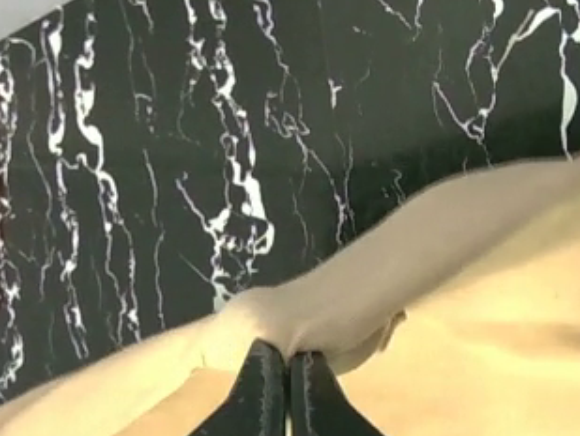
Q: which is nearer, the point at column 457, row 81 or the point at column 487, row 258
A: the point at column 487, row 258
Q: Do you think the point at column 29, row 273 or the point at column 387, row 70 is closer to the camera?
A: the point at column 387, row 70
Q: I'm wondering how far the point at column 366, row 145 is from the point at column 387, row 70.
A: 4.1 centimeters
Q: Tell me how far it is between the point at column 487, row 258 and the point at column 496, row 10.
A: 13.5 centimeters
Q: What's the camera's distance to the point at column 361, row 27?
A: 41.0 centimeters
